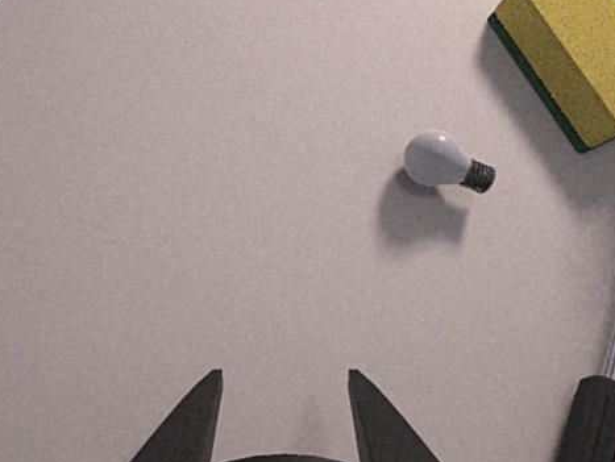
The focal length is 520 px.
Depth of the bulb at <444, 163> from the viewer?
A: 239 mm
B: 732 mm
C: 418 mm
D: 1280 mm
=> A
As seen in the photo, which lies farther from the camera: the sponge at <584, 57> or point <195, 281>?
A: point <195, 281>
B: the sponge at <584, 57>
=> B
How much further away from here is point <503, 128> than the screwdriver at <595, 424>?
A: 317 mm
B: 74 mm
C: 154 mm
=> B
From the camera, how far is point <153, 286>?
A: 204 mm
B: 310 mm
C: 710 mm
D: 469 mm
=> A
Which of these is closer to the viewer: point <560, 334> or point <133, 320>?
A: point <133, 320>
B: point <560, 334>
=> A
What distance separates point <91, 282> from the camera?
A: 296 mm
B: 198 mm
=> B
